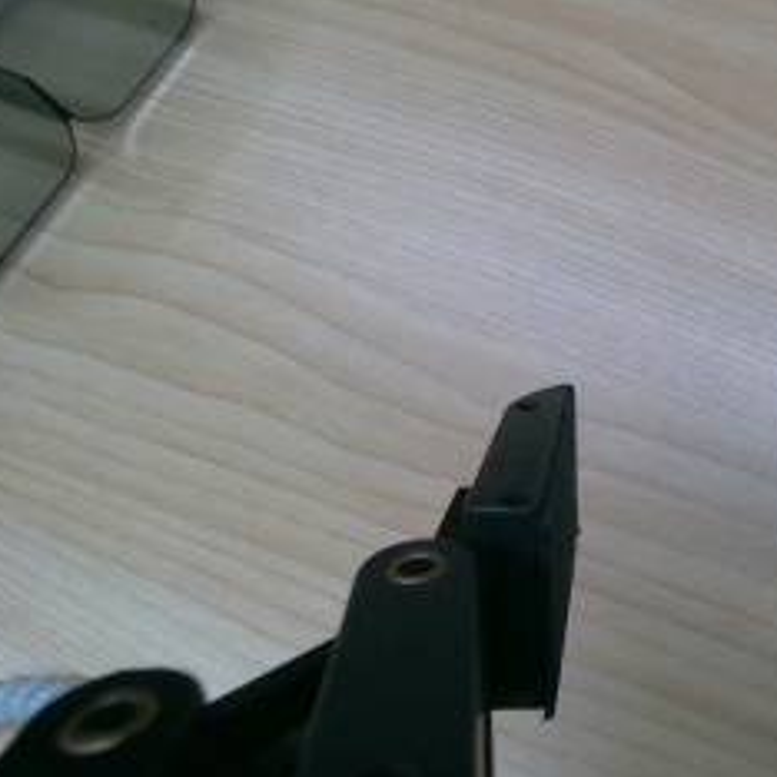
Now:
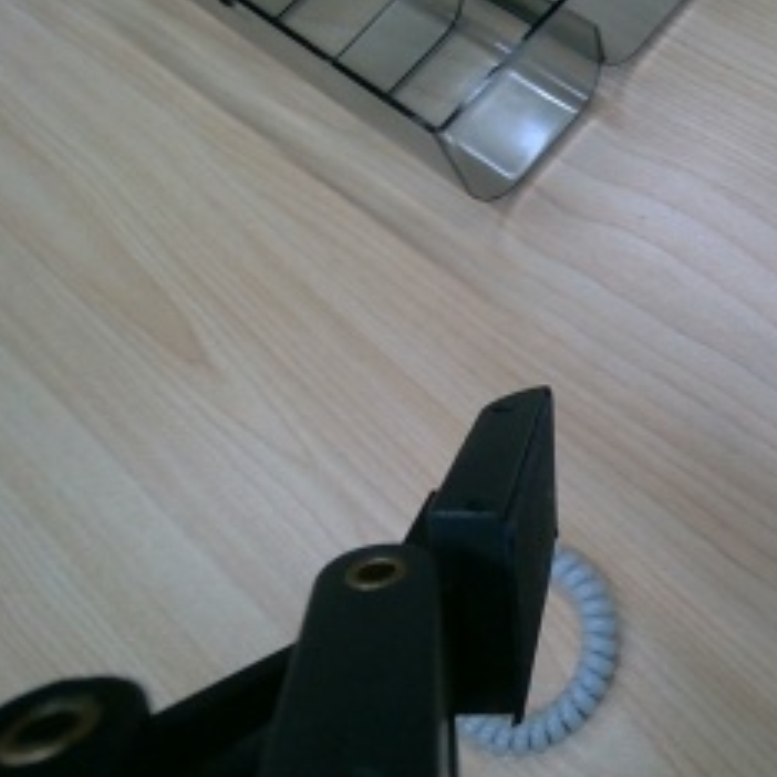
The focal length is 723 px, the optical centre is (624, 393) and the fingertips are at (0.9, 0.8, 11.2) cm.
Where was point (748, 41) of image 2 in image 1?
[251, 71]
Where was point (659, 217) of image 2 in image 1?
[163, 272]
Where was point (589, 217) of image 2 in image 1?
[84, 288]
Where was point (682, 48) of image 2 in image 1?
[182, 91]
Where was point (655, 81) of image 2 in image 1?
[155, 130]
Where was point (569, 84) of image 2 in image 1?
[45, 149]
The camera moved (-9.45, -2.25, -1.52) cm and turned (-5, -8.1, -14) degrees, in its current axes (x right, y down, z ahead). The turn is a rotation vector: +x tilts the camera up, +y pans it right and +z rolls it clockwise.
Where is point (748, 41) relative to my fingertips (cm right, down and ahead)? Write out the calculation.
In image 1: (251, 71)
Lens distortion: small
Corrected for the turn = (251, 71) rotated by (5, 8.1, 14) degrees = (451, -57)
Parallax in x = 451 - 748 = -297 px
Pixels from centre = 451 - 624 = -173 px
Depth = (focal length · move right - pixels from centre · move ahead) / parallax = (723 · (-9.45) - (-173) · (-1.52)) / (-297) = (-6832.35 - 262.96) / (-297) = -7095.31 / (-297) = 23.9 cm
Right of the camera = (x - centre x) · depth / focal length = (748 - 624) · 23.9 / 723 = 4.1 cm
Down from the camera = (y - centre y) · depth / focal length = (41 - 393) · 23.9 / 723 = -11.6 cm
Offset = (right, down, depth) - fingertips = (4.1, -11.6, 23.9) - (0.9, 0.8, 11.2) = (3.2, -12.4, 12.7) cm
Would closing now pinch that exact spot? no
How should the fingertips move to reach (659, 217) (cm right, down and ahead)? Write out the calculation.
In image 1: (163, 272)
Lens distortion: small
Corrected for the turn = (163, 272) rotated by (5, 8.1, 14) degrees = (333, 126)
Parallax in x = 333 - 659 = -326 px
Pixels from centre = 333 - 624 = -291 px
Depth = (focal length · move right - pixels from centre · move ahead) / parallax = (723 · (-9.45) - (-291) · (-1.52)) / (-326) = (-6832.35 - 442.32) / (-326) = -7274.67 / (-326) = 22.3 cm
Right of the camera = (x - centre x) · depth / focal length = (659 - 624) · 22.3 / 723 = 1.1 cm
Down from the camera = (y - centre y) · depth / focal length = (217 - 393) · 22.3 / 723 = -5.4 cm
Offset = (right, down, depth) - fingertips = (1.1, -5.4, 22.3) - (0.9, 0.8, 11.2) = (0.2, -6.2, 11.1) cm
Would closing now pinch that exact spot? no
